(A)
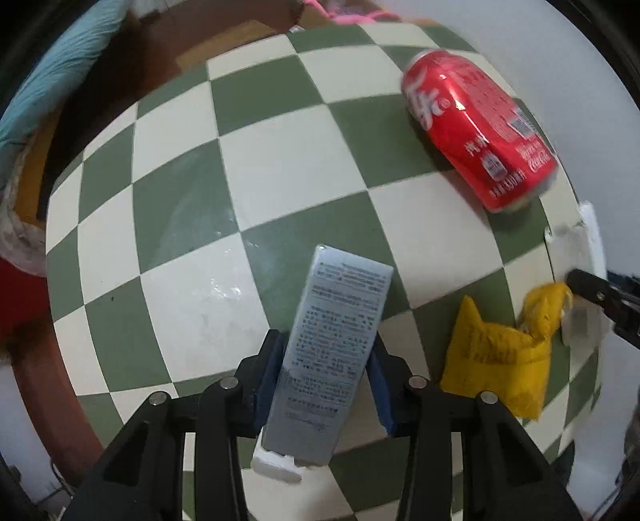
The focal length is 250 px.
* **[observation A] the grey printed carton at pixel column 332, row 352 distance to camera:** 0.096 m
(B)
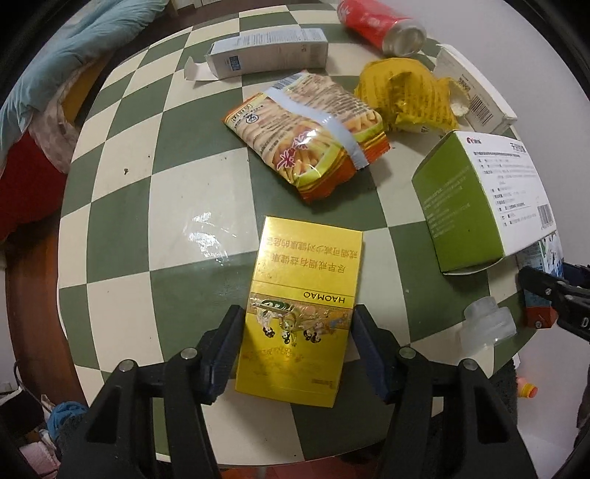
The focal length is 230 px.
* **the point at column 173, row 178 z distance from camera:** 0.168 m
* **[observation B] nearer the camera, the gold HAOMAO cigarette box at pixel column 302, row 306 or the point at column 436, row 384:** The point at column 436, row 384
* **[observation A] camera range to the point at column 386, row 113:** 0.144 m
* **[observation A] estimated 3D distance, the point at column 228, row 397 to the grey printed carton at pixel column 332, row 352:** 0.046 m
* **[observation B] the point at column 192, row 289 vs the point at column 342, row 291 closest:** The point at column 342, row 291
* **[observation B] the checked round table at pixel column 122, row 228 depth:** 0.159 m
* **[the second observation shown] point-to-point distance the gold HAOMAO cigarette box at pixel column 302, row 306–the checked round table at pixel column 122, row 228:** 0.173 m
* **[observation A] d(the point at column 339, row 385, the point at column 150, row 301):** 0.131 m
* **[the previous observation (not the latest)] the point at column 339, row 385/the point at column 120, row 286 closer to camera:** The point at column 339, row 385
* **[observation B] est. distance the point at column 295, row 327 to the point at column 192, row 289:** 0.078 m
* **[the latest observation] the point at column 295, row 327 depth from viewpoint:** 0.116 m
